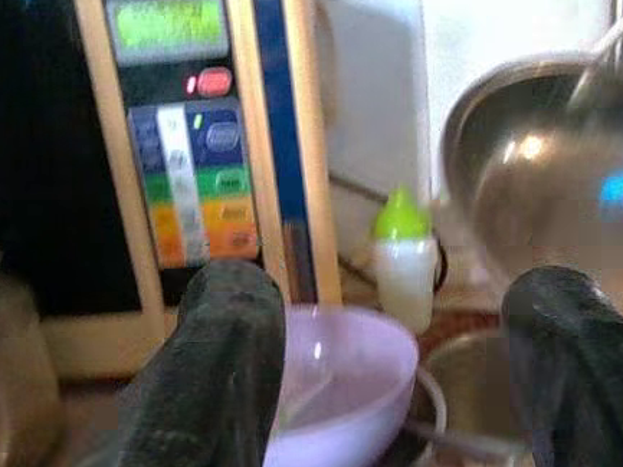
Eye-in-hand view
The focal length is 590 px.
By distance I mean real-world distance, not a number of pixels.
Query: What's the distance between pixel [304, 91] and pixel [196, 305]?
Result: Measured point to point, pixel [304, 91] and pixel [196, 305] are 298mm apart.
Query: How far from the camera would you say pixel [196, 305] is?
Result: From the look of it, pixel [196, 305] is 87mm from the camera.
Query: Can you tell how far pixel [543, 316] is from the camera?
Result: Pixel [543, 316] lies at roughly 85mm from the camera.
